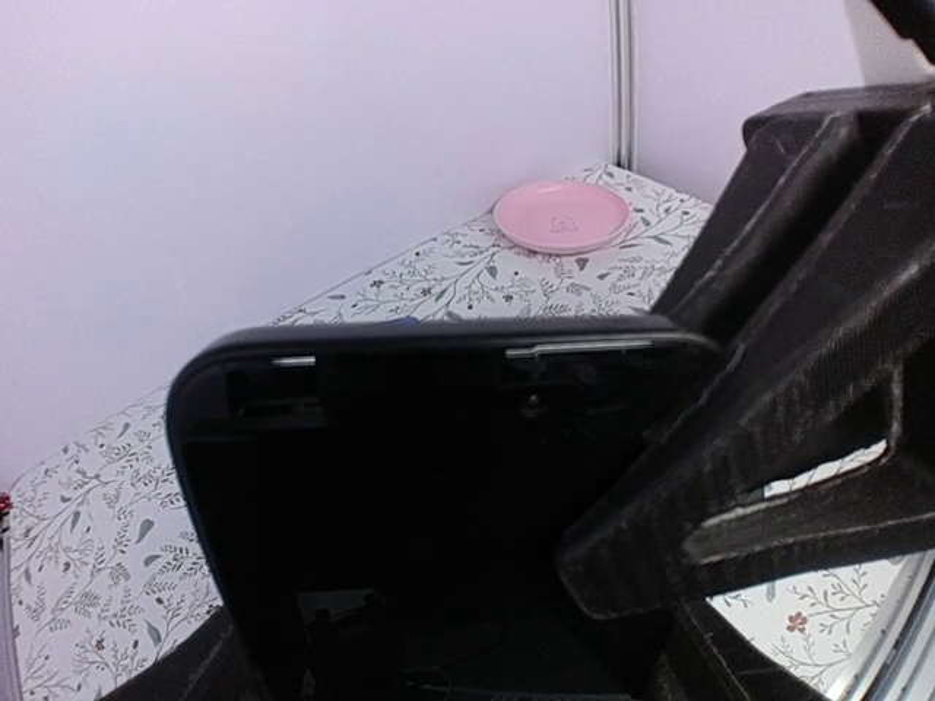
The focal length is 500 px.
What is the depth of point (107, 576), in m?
0.377
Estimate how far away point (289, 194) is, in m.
0.565
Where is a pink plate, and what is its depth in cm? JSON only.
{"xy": [563, 218], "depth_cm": 71.1}
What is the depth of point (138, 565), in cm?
38.6
